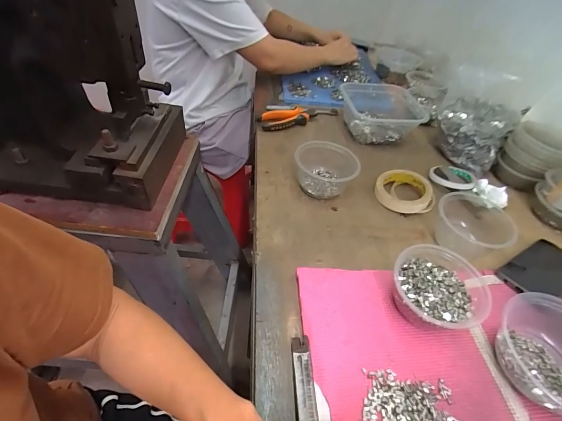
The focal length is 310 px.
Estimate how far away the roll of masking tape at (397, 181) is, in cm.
57.5
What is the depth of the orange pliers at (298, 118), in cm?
73.1
